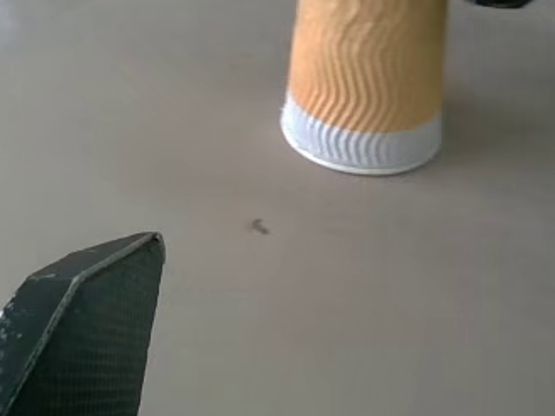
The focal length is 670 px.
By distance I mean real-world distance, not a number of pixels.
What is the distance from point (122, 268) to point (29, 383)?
24 mm

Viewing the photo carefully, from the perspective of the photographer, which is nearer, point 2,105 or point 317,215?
point 317,215

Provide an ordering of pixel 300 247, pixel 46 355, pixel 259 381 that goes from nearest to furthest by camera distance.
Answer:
pixel 46 355, pixel 259 381, pixel 300 247

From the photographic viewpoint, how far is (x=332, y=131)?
0.266 m

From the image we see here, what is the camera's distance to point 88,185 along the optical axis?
25.3 cm

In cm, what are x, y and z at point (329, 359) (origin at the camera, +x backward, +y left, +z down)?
(-19.4, -1.5, 4.4)

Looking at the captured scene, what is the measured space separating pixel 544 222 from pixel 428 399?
0.097 meters

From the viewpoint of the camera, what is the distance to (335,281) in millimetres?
220

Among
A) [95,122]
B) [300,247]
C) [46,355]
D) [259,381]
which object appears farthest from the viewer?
[95,122]

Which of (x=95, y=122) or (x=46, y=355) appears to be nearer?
(x=46, y=355)

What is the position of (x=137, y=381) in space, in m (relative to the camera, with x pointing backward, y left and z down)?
(-0.089, 0.018, 0.023)

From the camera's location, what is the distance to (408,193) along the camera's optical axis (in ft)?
0.834

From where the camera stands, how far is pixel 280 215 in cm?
24.4

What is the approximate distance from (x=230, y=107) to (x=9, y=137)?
9.1 centimetres

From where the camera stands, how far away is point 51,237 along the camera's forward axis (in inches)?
9.09

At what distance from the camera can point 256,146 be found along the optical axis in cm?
27.6

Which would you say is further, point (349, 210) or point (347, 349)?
point (349, 210)

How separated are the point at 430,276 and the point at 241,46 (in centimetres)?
17.1

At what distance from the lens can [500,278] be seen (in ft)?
0.723

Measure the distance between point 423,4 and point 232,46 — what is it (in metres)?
0.122

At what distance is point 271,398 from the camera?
0.183 metres

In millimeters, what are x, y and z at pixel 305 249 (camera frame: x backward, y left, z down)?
(-231, -10, 14)

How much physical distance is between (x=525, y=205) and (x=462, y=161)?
33 millimetres
